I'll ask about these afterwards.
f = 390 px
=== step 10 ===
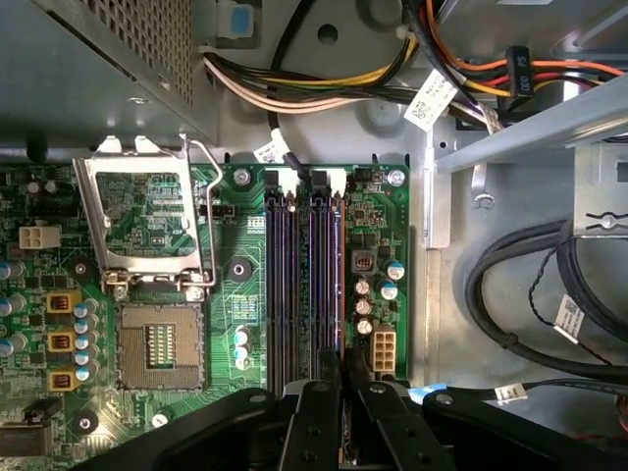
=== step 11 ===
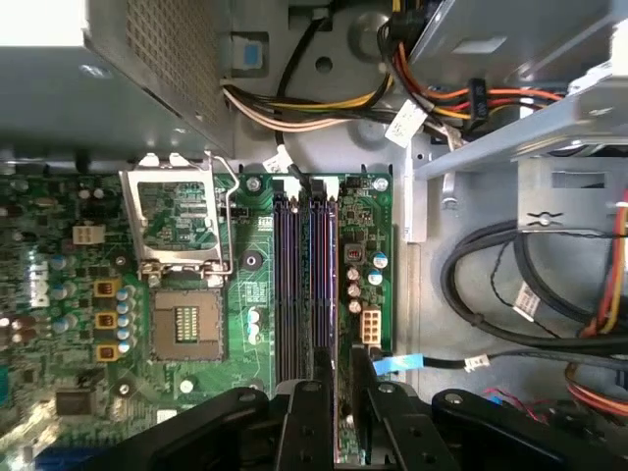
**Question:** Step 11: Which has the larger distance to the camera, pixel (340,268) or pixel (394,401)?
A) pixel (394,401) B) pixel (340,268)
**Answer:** B

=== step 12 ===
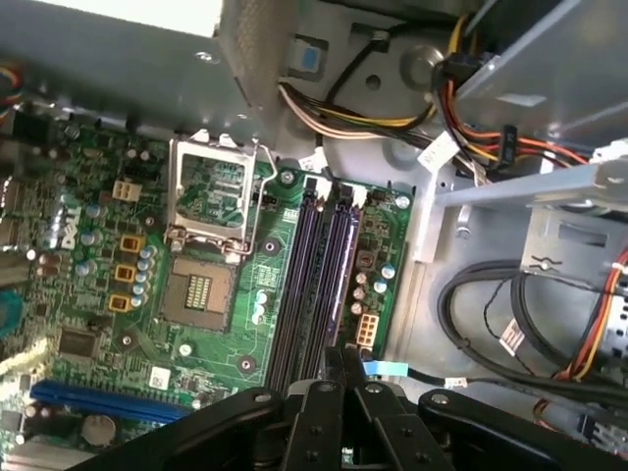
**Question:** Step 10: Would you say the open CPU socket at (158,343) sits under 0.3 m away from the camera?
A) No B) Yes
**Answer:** B

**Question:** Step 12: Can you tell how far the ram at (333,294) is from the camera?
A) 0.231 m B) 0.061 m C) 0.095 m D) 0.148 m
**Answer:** A

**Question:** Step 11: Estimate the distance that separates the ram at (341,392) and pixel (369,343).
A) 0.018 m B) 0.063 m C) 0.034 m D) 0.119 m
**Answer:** C

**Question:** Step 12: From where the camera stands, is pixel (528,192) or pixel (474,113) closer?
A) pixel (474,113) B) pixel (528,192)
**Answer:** B

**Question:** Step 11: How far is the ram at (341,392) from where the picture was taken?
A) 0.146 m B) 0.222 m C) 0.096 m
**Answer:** B

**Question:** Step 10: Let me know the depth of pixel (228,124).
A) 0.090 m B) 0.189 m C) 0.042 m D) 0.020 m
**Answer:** B

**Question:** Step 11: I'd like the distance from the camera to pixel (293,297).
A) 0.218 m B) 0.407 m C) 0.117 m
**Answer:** A

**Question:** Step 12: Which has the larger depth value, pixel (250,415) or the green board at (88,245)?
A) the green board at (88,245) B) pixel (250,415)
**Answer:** A

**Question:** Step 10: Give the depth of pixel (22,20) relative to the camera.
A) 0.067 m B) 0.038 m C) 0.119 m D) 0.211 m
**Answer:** A

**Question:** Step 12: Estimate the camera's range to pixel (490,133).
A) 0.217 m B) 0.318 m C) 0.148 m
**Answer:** A

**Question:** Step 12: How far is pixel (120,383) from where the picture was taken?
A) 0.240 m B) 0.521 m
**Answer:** A

